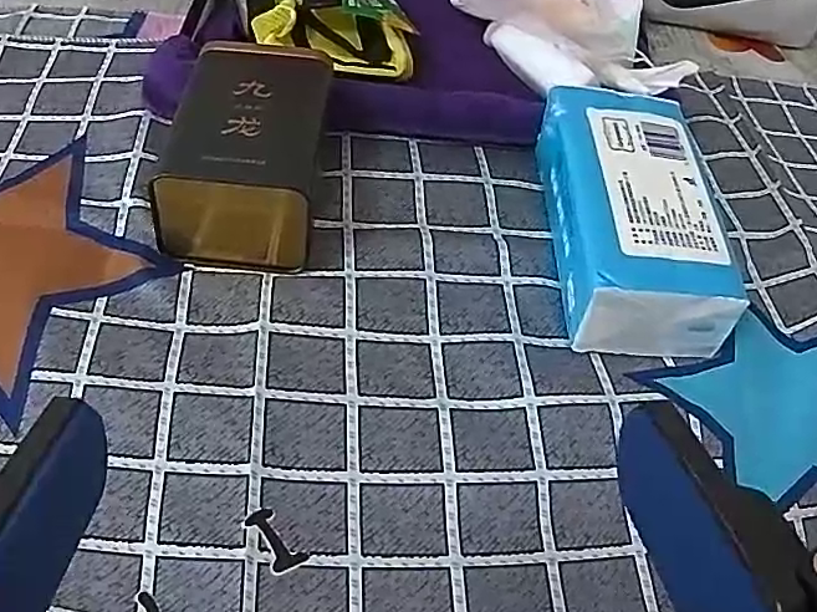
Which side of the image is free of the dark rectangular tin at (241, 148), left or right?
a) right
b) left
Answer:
a
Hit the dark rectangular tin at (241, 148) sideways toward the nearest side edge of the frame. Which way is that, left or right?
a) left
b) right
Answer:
a
